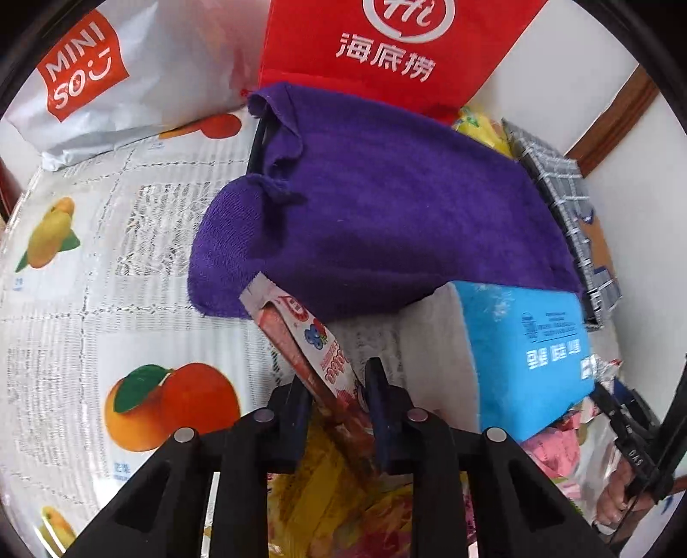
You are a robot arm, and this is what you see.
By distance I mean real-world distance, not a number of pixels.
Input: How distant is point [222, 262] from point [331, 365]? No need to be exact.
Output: About 6 centimeters.
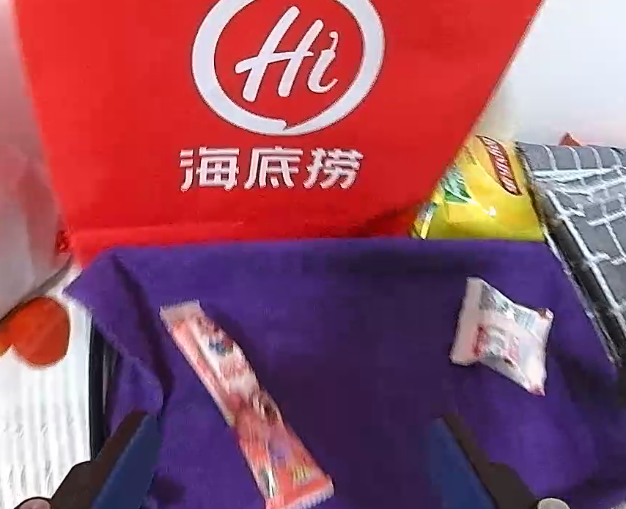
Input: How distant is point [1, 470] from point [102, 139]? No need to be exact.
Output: About 18 centimeters.
